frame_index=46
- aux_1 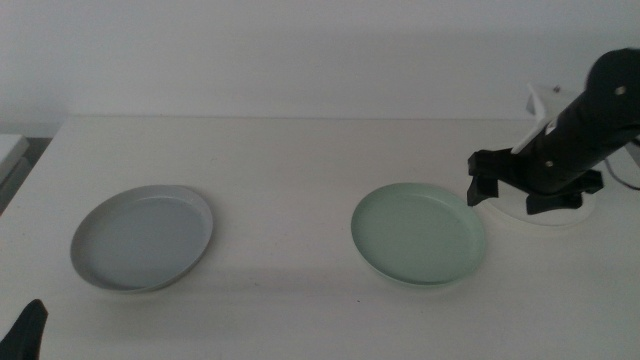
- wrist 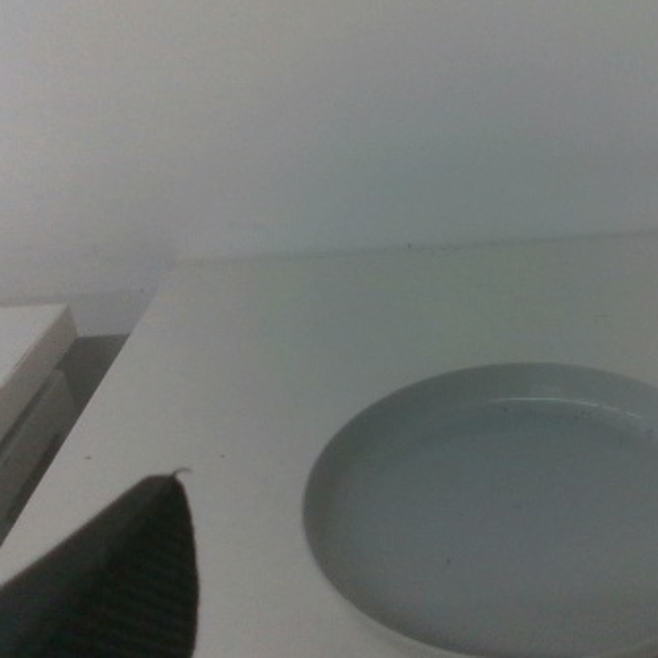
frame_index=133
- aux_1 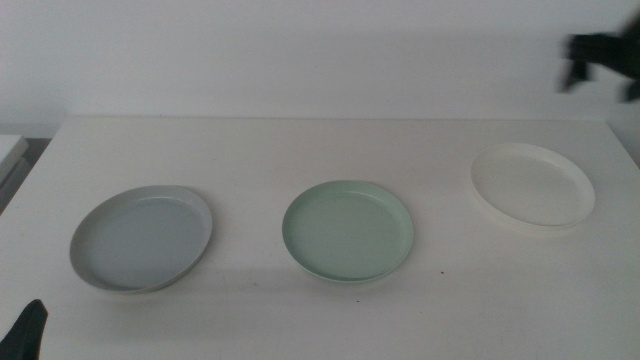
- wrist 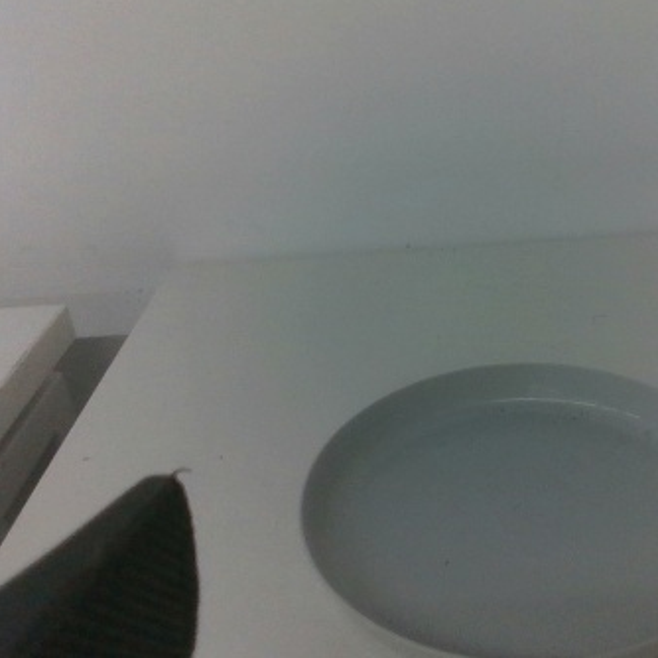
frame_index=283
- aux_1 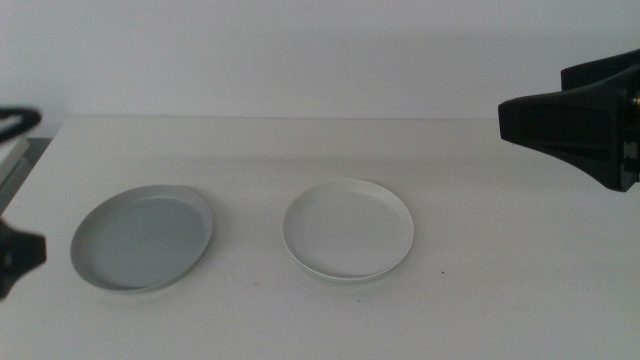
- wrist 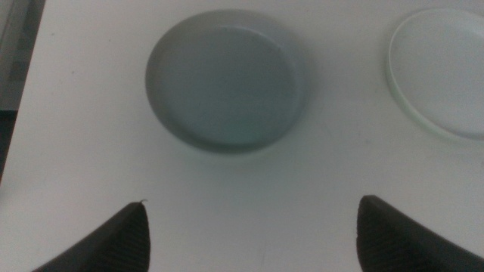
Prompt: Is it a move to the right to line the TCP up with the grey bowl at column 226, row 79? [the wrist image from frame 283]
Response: no

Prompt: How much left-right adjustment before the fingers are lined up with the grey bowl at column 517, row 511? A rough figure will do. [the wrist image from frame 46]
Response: right: 3 centimeters

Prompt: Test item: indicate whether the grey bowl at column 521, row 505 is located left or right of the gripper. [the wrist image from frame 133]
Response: right

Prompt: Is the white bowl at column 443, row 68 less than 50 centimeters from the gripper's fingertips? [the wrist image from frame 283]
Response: yes

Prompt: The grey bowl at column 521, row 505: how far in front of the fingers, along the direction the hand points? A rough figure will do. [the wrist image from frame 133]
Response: roughly 22 centimeters

